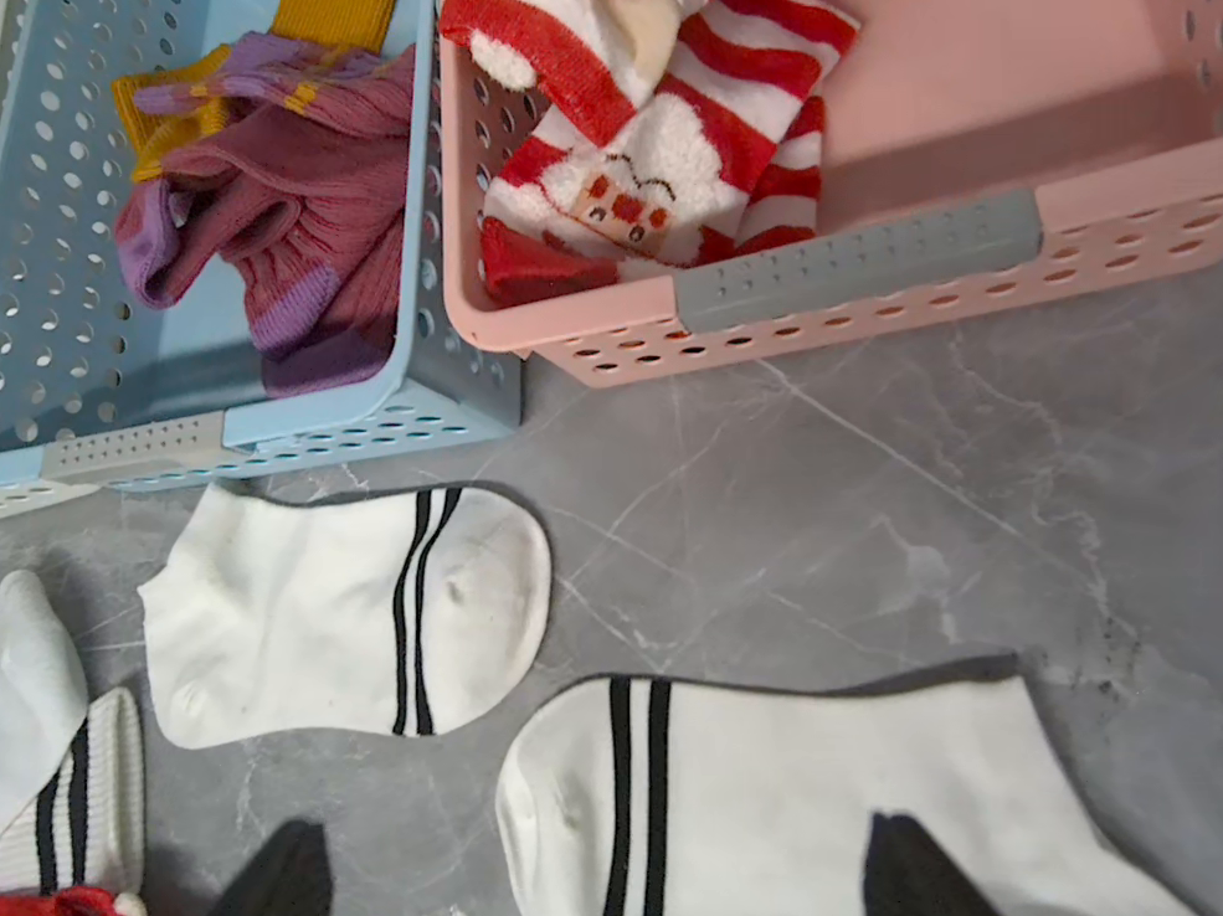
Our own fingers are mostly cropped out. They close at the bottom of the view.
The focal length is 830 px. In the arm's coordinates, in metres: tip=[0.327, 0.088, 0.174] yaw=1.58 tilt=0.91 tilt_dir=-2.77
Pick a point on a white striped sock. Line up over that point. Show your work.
White striped sock: pixel (760, 823)
Spot straight below the gripper: (817, 788)
Offset right in the picture: about -0.017 m
Offset up in the picture: about -0.010 m
Picture right, in the arm's axes = (cos(yaw), sin(yaw)) = (cos(1.58), sin(1.58)) = (-0.009, 1.000)
Picture up, in the arm's axes = (-sin(yaw), cos(yaw)) = (-1.000, -0.009)
Move = offset right * picture right + offset up * picture up = -0.017 * (-0.009, 1.000) + (-0.010) * (-1.000, -0.009) = (0.010, -0.017) m
New position = tip + move = (0.327, 0.088) + (0.010, -0.017) = (0.337, 0.071) m
Distance to move = sqrt(0.010^2 + (-0.017)^2) = 0.01972 m
Lined up to begin with (within 0.02 m)? 0.01972 < 0.02, so yes
